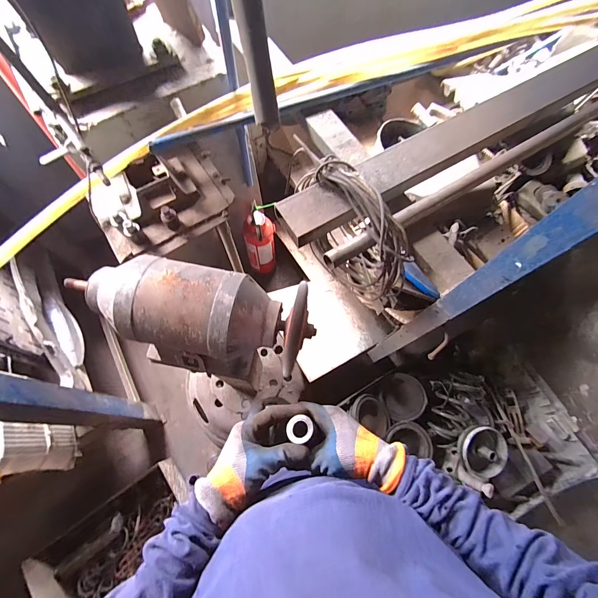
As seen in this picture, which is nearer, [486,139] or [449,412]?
[486,139]

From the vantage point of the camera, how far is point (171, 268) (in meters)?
0.425

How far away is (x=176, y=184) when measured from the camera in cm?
78.5

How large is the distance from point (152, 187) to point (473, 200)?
110.6 cm

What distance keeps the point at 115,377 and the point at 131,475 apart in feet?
1.447

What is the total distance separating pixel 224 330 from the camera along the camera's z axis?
15.71 inches

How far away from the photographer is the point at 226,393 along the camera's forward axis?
3.729ft

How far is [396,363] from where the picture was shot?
58.33 inches

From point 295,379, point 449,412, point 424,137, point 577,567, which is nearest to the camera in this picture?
point 577,567

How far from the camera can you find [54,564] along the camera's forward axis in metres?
1.131

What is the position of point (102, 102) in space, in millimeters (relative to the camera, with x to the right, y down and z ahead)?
(-527, -527, 843)

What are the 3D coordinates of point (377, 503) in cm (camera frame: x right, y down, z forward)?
(8.9, 23.3, 35.8)

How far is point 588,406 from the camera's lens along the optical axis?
58.32 inches

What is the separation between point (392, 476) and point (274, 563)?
0.179m

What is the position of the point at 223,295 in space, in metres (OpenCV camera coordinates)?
(-0.097, -0.004, 0.403)

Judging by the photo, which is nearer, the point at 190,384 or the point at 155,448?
the point at 190,384

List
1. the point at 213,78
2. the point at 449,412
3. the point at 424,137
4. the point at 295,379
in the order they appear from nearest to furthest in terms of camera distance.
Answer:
the point at 424,137 < the point at 213,78 < the point at 295,379 < the point at 449,412

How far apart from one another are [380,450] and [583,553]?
1.579m

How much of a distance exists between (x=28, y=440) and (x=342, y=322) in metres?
1.126

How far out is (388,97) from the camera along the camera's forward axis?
161.6 centimetres

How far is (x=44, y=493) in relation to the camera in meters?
1.457

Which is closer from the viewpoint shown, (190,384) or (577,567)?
(577,567)

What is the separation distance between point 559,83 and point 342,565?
4.955ft
